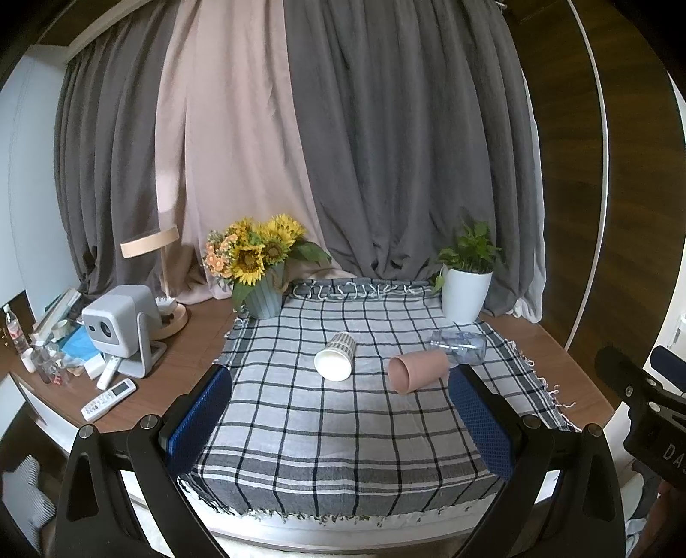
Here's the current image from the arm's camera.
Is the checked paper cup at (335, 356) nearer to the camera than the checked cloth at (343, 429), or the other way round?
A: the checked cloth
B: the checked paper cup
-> A
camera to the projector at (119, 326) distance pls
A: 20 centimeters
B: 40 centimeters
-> B
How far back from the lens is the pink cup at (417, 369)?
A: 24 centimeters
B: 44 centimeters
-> B
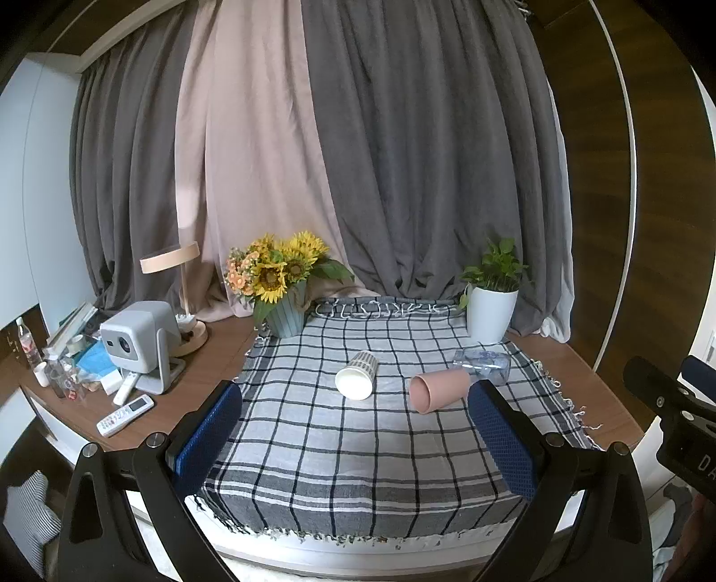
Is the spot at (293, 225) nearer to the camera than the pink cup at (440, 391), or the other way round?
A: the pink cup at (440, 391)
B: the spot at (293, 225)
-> A
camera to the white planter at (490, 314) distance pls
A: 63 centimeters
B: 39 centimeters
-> A
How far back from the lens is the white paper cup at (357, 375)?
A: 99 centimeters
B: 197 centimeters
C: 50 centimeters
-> C
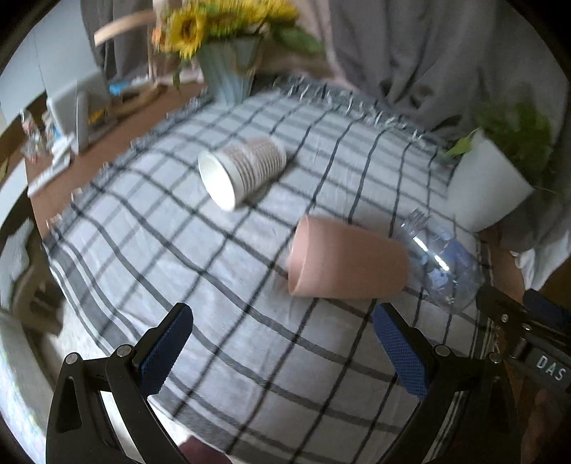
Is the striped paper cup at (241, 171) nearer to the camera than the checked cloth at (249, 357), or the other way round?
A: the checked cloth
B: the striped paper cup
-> A
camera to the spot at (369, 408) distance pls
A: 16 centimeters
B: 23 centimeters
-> A
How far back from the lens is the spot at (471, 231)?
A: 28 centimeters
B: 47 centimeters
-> A
